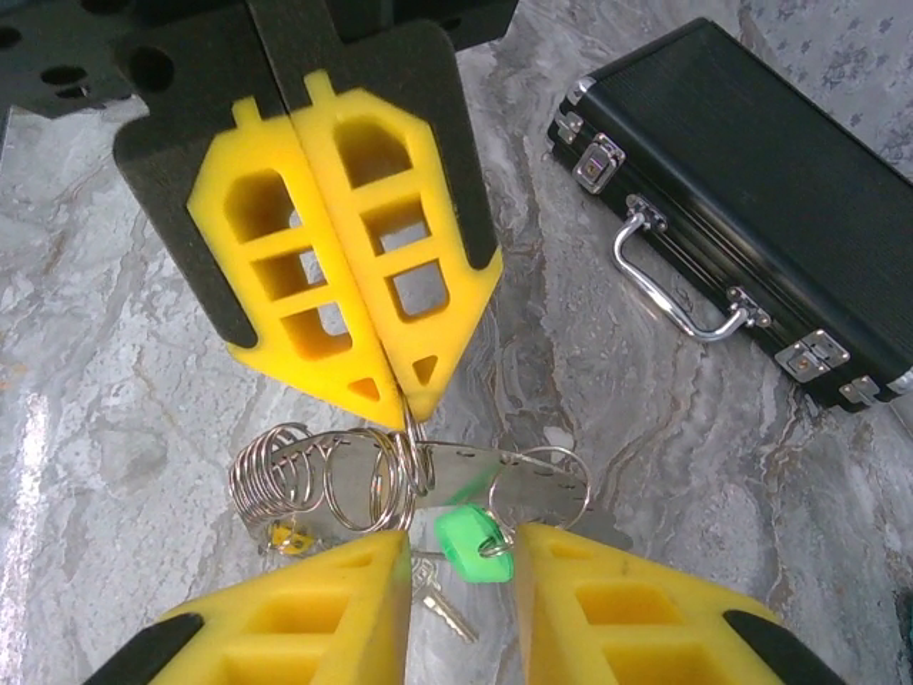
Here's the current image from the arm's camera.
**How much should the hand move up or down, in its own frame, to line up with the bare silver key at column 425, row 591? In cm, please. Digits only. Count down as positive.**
14.8

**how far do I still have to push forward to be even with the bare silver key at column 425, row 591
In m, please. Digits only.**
0.119

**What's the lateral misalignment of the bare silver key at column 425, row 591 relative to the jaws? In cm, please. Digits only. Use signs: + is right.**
-1.6

